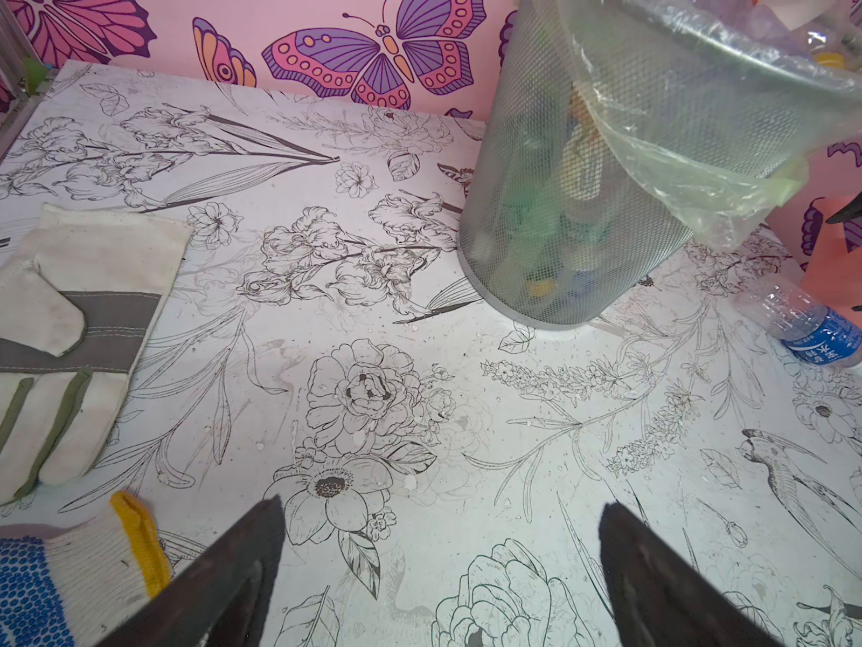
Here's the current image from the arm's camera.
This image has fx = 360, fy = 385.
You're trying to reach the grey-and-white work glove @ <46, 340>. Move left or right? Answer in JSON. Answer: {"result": "left"}
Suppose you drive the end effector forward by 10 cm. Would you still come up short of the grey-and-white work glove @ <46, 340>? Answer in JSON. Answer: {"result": true}
